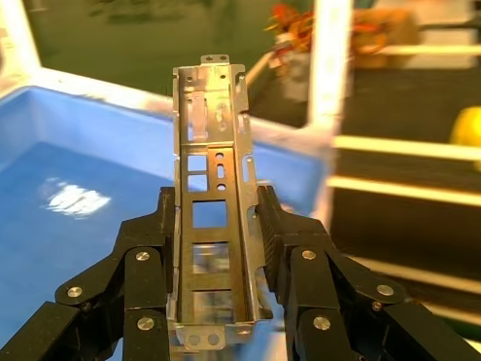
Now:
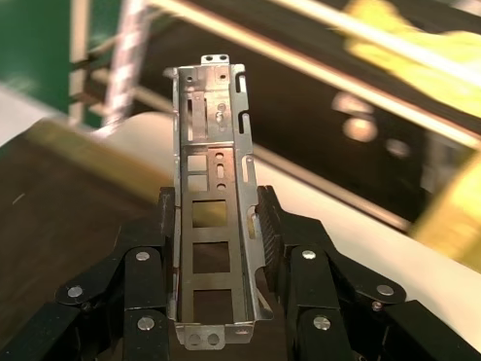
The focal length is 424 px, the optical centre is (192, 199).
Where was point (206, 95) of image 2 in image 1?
moved
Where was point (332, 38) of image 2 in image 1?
[461, 165]
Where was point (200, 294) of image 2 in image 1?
moved
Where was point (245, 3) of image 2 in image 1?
[361, 156]
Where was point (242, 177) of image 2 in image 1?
moved
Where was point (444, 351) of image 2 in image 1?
on the gripper
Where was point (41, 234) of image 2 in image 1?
out of view
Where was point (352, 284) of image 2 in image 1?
on the gripper
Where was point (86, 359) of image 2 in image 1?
on the gripper
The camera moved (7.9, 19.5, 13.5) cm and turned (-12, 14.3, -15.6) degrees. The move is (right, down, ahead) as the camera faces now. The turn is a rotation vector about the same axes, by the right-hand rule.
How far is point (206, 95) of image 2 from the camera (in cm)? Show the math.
Match in image 1: it moved, so can't triangulate
Depth by eye ≈ 19.8 cm
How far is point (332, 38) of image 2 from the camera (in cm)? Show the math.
Match in image 1: (461, 165)
Lens distortion: small
Without the rotation = (461, 165) rotated by (12, -14.3, 15.6) degrees = (346, 137)
Parallax in y = 137 − 38 = 99 px
Pixels from centre = 137 − 199 = -62 px
Depth = (focal length × move down − pixels from centre × move ahead) ÷ parallax = (424 × 19.5 − (-62) × 13.5) ÷ 99 = (8268 − (-837)) ÷ 99 = 9105 ÷ 99 = 92.0 cm
